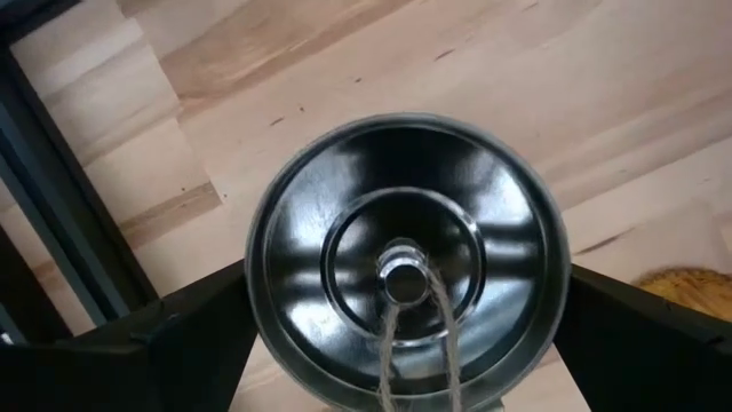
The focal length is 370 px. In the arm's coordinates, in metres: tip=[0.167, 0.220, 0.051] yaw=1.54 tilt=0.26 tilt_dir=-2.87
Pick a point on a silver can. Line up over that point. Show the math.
Silver can: pixel (344, 206)
Spot straight below the gripper: (403, 274)
Gap right in the image ≈ -0.015 m
Gap up in the image ≈ 0.022 m
Image right, in the arm's axes = (cos(yaw), sin(yaw)) = (cos(1.54), sin(1.54)) = (0.031, 1.000)
Image up, in the arm's axes = (-sin(yaw), cos(yaw)) = (-1.000, 0.031)
Move = gap right × image right + gap up × image up = -0.015 × (0.031, 1.000) + 0.022 × (-1.000, 0.031) = (-0.022, -0.014) m
Target = tip + move = (0.167, 0.220) + (-0.022, -0.014) = (0.145, 0.206) m
Distance to move = √((-0.022)² + (-0.014)²) = 0.026 m
Lined up to begin with (within 0.02 m)? 0.026 ≥ 0.02, so no
